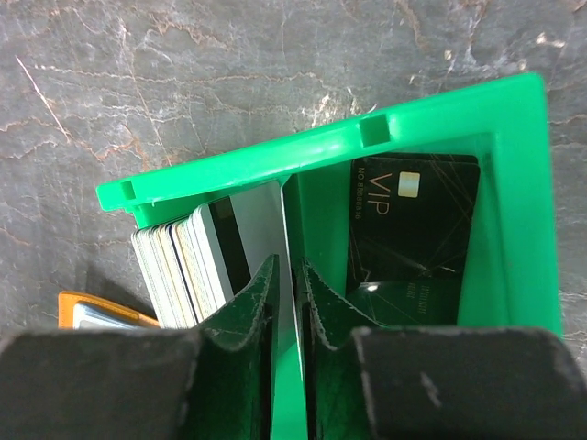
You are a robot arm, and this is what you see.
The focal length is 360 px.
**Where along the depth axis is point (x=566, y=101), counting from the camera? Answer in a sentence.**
The picture puts point (x=566, y=101) at a depth of 134 mm.

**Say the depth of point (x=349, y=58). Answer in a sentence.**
The distance between the camera and point (x=349, y=58) comes out to 160 mm.

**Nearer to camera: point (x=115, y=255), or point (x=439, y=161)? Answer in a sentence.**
Between point (x=115, y=255) and point (x=439, y=161), the one closer to the camera is point (x=439, y=161).

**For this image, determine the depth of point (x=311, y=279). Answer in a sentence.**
Measured from the camera, point (x=311, y=279) is 115 mm away.

